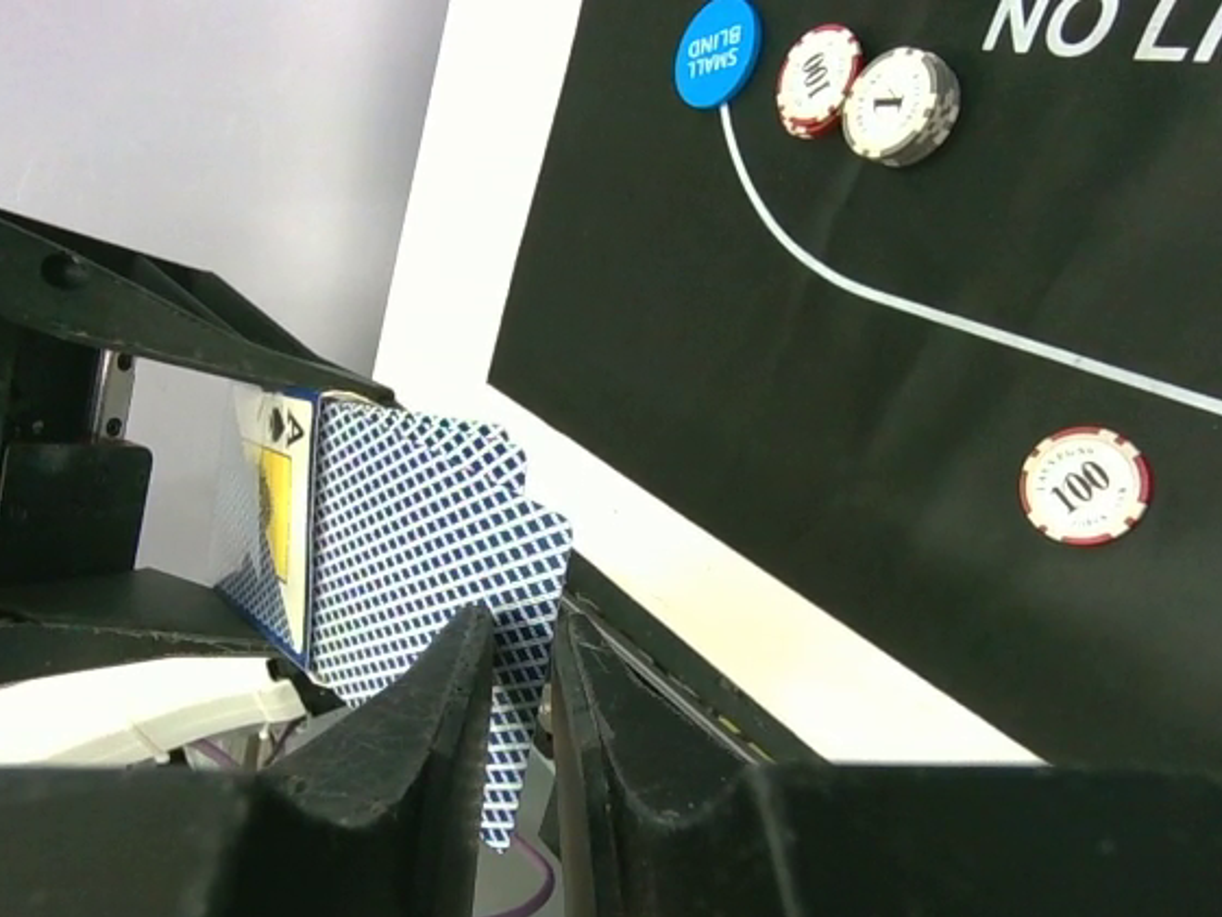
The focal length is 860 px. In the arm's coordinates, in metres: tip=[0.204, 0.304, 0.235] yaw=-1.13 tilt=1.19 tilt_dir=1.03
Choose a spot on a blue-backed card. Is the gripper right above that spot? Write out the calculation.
Blue-backed card: pixel (438, 547)
Where the gripper would land: (1089, 582)
Gap right in the image ≈ -0.016 m
Gap up in the image ≈ 0.013 m
Image right, in the arm's axes = (cos(yaw), sin(yaw)) = (cos(-1.13), sin(-1.13)) = (0.427, -0.904)
Image up, in the arm's axes = (-sin(yaw), cos(yaw)) = (0.904, 0.427)
Move = gap right × image right + gap up × image up = -0.016 × (0.427, -0.904) + 0.013 × (0.904, 0.427) = (0.005, 0.020) m
New position = tip + move = (0.204, 0.304) + (0.005, 0.020) = (0.209, 0.324) m
Length of the move = √(0.005² + 0.020²) = 0.021 m
Lined up (within 0.02 m)? 0.021 ≥ 0.02, so no
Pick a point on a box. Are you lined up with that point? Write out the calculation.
Box: pixel (273, 526)
Where the gripper would land: (1089, 582)
Gap right in the image ≈ -0.092 m
Gap up in the image ≈ 0.017 m
Image right, in the arm's axes = (cos(yaw), sin(yaw)) = (cos(-1.13), sin(-1.13)) = (0.427, -0.904)
Image up, in the arm's axes = (-sin(yaw), cos(yaw)) = (0.904, 0.427)
Move = gap right × image right + gap up × image up = -0.092 × (0.427, -0.904) + 0.017 × (0.904, 0.427) = (-0.024, 0.090) m
New position = tip + move = (0.204, 0.304) + (-0.024, 0.090) = (0.180, 0.394) m
Length of the move = √((-0.024)² + 0.090²) = 0.093 m
Lined up (within 0.02 m)? 0.093 ≥ 0.02, so no
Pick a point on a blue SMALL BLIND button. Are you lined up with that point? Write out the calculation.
Blue SMALL BLIND button: pixel (717, 53)
Where the gripper would land: (1089, 582)
Gap right in the image ≈ -0.156 m
Gap up in the image ≈ 0.246 m
Image right, in the arm's axes = (cos(yaw), sin(yaw)) = (cos(-1.13), sin(-1.13)) = (0.427, -0.904)
Image up, in the arm's axes = (-sin(yaw), cos(yaw)) = (0.904, 0.427)
Move = gap right × image right + gap up × image up = -0.156 × (0.427, -0.904) + 0.246 × (0.904, 0.427) = (0.156, 0.246) m
New position = tip + move = (0.204, 0.304) + (0.156, 0.246) = (0.360, 0.550) m
Length of the move = √(0.156² + 0.246²) = 0.291 m
Lined up (within 0.02 m)? 0.291 ≥ 0.02, so no
